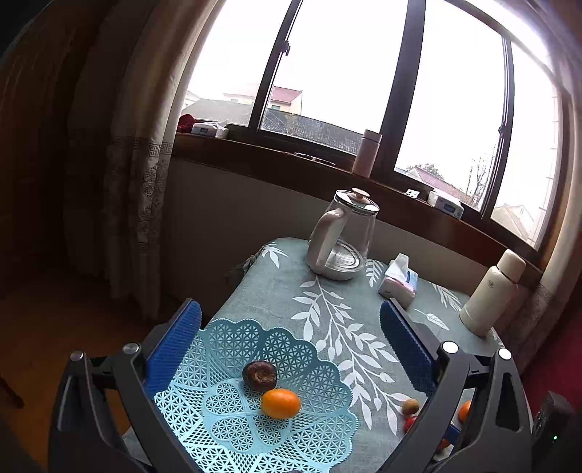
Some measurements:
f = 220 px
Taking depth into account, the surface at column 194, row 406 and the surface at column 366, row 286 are 0.46 m apart.
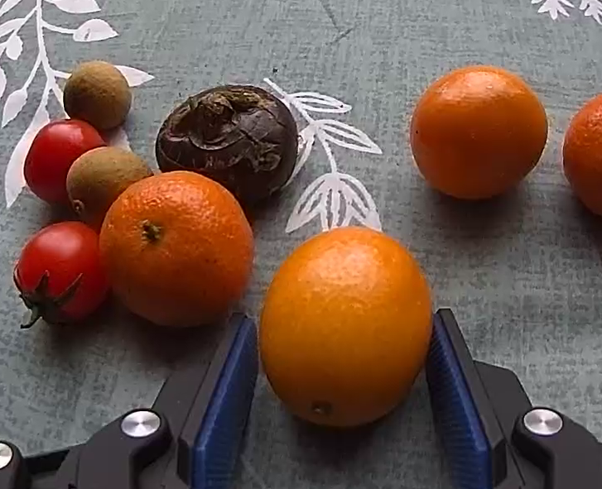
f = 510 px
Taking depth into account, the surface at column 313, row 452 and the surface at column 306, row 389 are 0.02 m apart.
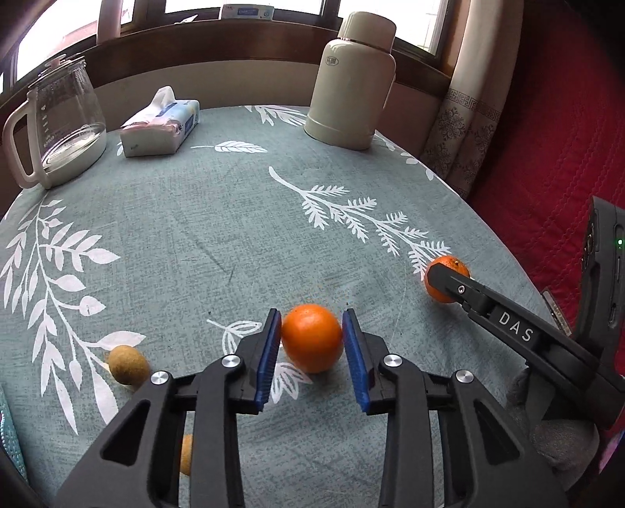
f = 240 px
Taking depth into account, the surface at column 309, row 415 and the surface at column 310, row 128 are 0.40 m apart.
